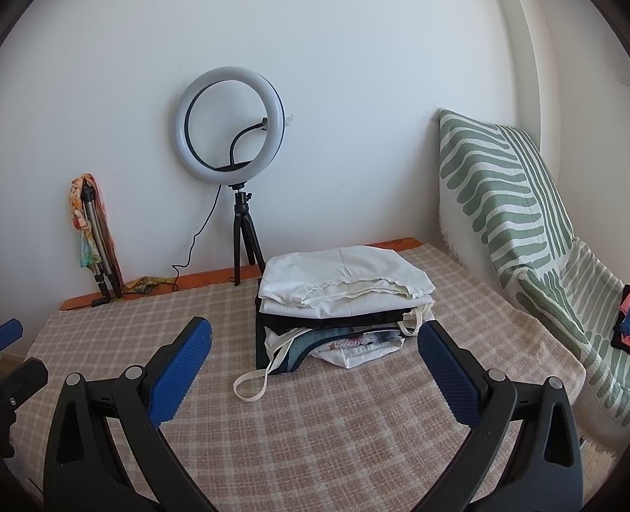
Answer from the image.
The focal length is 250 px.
In terms of distance to the camera, between the surface at (396, 257) and the surface at (498, 92) the larger belongs to the surface at (498, 92).
The distance between the lens and the surface at (206, 379) is 12.1 inches.
Seen from the camera, the surface at (510, 179) lies at a depth of 20.2 inches.
The direct distance between the surface at (144, 184) and the surface at (354, 242) works out to 22.8 inches.
Measured from the camera, the surface at (144, 184) is 19.6 inches away.
